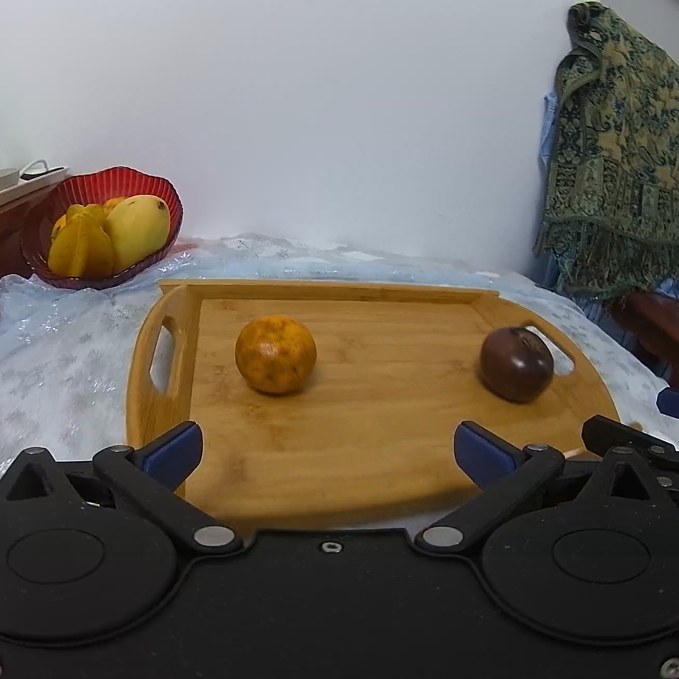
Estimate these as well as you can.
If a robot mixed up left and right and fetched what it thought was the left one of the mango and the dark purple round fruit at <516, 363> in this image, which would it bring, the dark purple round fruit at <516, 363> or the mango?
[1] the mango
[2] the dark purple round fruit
[2] the dark purple round fruit
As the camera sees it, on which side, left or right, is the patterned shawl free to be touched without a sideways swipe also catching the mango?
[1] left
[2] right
[2] right
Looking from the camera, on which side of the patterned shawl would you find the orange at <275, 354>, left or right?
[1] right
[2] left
[2] left
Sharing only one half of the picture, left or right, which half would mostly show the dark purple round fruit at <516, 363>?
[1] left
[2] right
[2] right
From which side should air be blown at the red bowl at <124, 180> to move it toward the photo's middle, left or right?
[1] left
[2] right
[1] left
